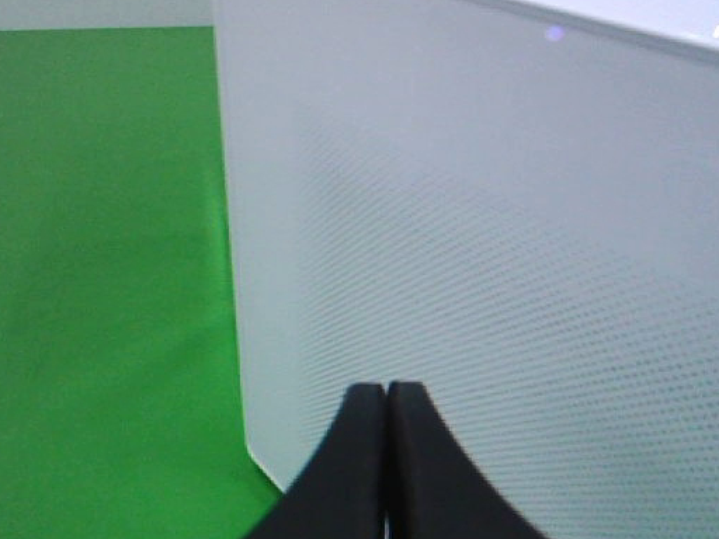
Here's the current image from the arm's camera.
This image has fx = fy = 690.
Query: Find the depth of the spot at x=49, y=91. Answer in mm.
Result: Approximately 616 millimeters
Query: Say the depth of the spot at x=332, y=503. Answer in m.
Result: Approximately 0.081 meters
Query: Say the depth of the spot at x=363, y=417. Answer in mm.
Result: Approximately 102 millimeters
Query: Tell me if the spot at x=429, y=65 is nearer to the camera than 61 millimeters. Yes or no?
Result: No
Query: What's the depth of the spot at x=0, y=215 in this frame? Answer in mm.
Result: Approximately 451 millimeters
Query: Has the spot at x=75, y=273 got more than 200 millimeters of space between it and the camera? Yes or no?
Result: Yes
